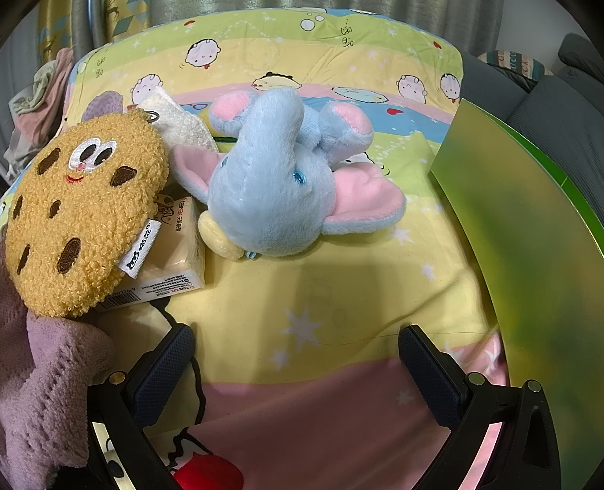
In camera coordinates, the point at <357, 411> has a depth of 3.2 in.
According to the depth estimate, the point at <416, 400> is 3.3 in from the camera.
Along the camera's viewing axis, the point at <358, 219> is 4.4 in out.
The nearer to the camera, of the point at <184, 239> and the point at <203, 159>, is the point at <184, 239>.
